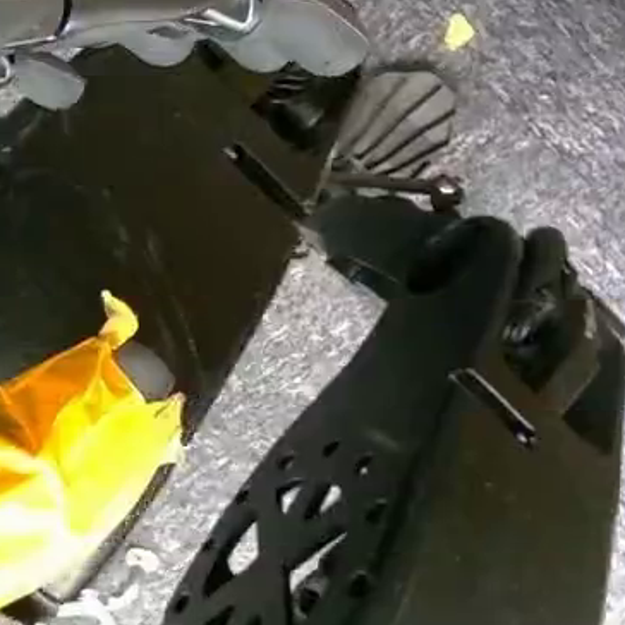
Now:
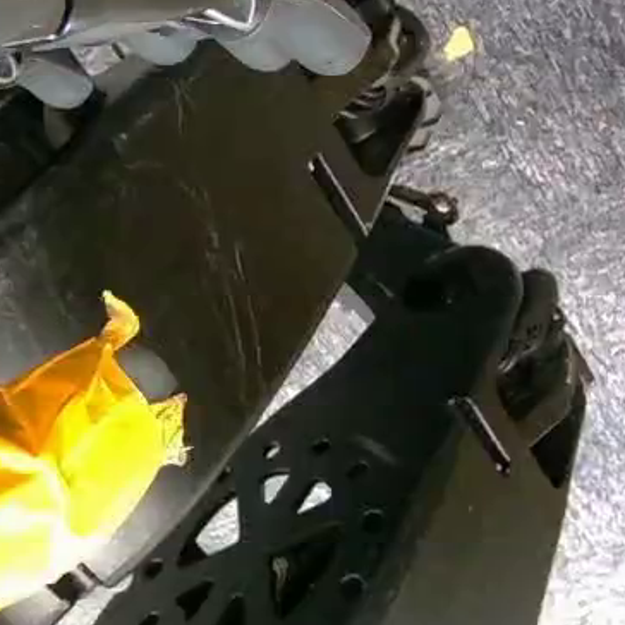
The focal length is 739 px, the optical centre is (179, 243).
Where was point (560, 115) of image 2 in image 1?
[584, 80]
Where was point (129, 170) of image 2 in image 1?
[16, 180]
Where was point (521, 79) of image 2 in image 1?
[532, 53]
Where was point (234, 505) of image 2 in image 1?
[256, 523]
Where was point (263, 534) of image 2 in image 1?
[278, 547]
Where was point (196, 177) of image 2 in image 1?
[92, 178]
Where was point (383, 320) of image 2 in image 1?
[392, 308]
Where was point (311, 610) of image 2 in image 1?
[322, 616]
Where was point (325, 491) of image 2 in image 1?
[336, 493]
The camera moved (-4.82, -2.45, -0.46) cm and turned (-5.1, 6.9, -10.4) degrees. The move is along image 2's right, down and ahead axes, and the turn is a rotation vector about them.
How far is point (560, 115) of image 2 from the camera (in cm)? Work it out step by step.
Same point in image 1: (584, 80)
Lens distortion: small
Corrected for the turn = (584, 80) rotated by (5.1, -6.9, 10.4) degrees = (509, 87)
Shift in x = 509 - 560 = -51 px
Pixels from centre = 509 - 179 = 330 px
Depth = (focal length · move right - pixels from centre · move ahead) / shift = (739 · (-4.82) - 330 · (-0.46)) / (-51) = (-3561.98 - (-151.8)) / (-51) = -3410.18 / (-51) = 66.9 cm
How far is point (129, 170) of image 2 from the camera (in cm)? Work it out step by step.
Same point in image 1: (16, 180)
Lens distortion: small
Corrected for the turn = (16, 180) rotated by (5.1, -6.9, 10.4) degrees = (-62, 72)
Shift in x = -62 - 129 = -191 px
Pixels from centre = -62 - 179 = -241 px
Depth = (focal length · move right - pixels from centre · move ahead) / shift = (739 · (-4.82) - (-241) · (-0.46)) / (-191) = (-3561.98 - 110.86) / (-191) = -3672.84 / (-191) = 19.2 cm
